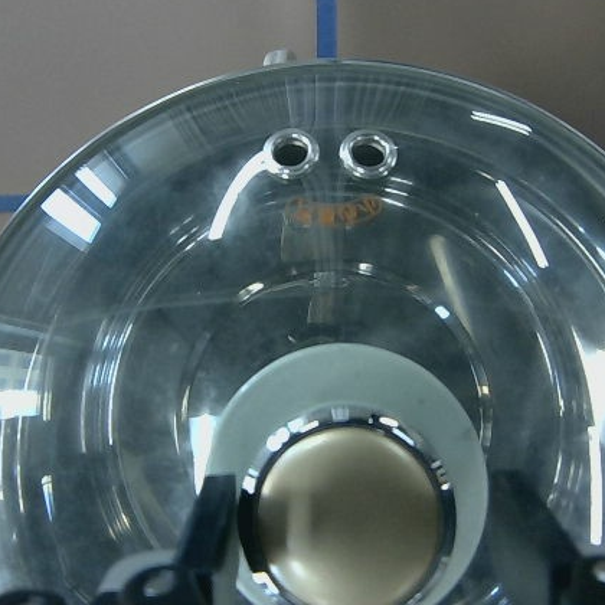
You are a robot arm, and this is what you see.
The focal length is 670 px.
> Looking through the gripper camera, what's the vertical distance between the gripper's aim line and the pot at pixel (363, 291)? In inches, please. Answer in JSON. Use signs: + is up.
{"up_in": 1.7}
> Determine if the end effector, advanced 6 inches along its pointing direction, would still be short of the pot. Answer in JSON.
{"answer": false}
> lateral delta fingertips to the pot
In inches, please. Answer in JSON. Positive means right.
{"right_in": 0.2}
